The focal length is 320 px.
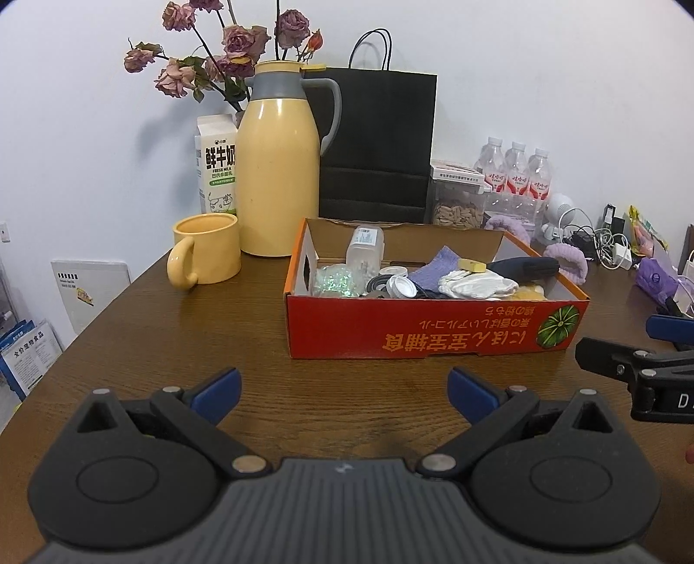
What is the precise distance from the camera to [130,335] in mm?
309

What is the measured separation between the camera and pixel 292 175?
1.495ft

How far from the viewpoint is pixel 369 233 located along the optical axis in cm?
42.6

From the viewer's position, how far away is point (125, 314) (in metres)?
0.343

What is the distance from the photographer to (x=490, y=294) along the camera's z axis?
290 millimetres

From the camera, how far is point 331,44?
0.545 metres

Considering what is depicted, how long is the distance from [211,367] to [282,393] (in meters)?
0.076

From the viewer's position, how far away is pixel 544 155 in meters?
0.597

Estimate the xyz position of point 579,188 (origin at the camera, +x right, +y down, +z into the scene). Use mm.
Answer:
(612, -265, 651)

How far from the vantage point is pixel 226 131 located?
1.666ft

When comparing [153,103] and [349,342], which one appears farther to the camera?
[153,103]

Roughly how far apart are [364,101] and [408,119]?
3.45 inches

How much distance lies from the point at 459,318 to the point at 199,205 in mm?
692

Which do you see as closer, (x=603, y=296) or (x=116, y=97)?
(x=603, y=296)

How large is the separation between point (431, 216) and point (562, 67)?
537mm

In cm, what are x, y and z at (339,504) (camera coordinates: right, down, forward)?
(-0.1, 3.8, 4.8)

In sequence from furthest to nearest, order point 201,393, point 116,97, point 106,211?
point 106,211, point 116,97, point 201,393
